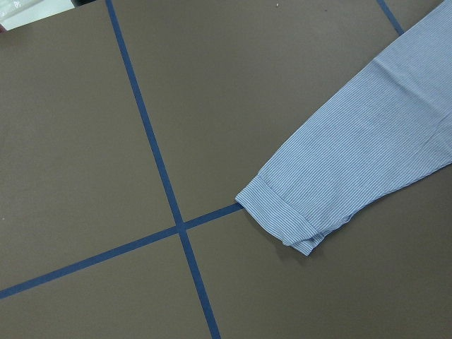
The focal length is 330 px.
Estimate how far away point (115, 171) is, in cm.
44.5
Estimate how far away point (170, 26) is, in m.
0.510
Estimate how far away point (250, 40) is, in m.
0.497
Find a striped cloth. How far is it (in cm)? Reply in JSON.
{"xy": [380, 135], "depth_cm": 44.4}
